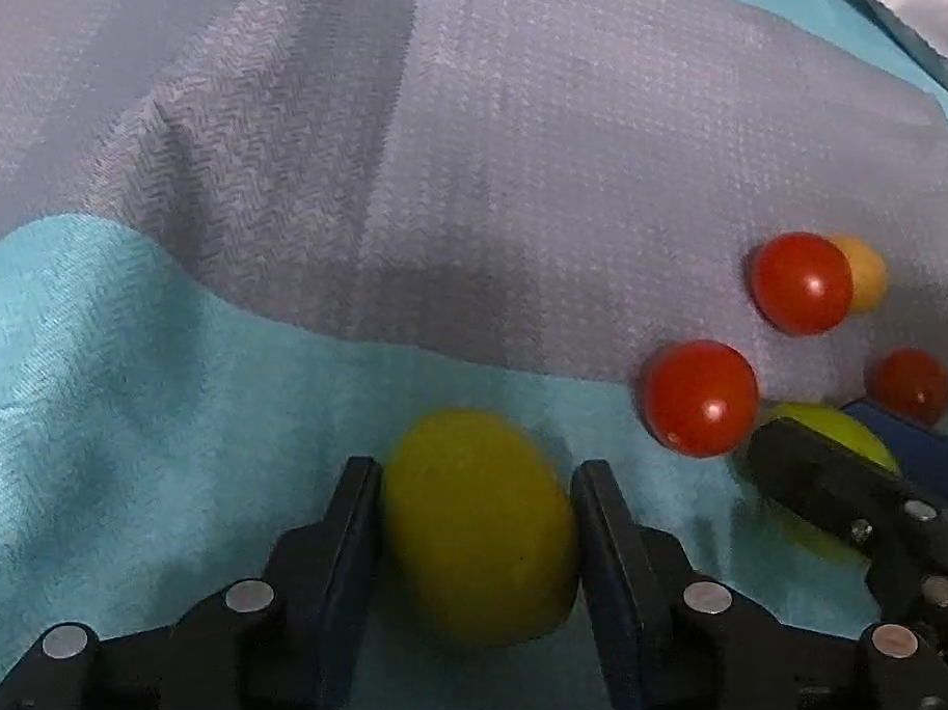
Please tell me whether the yellow fruit near x=477, y=512 or the red tomato near x=702, y=396 is farther from the camera.
The red tomato
I'd like to know the width of the yellow fruit near x=477, y=512.
3.1 centimetres
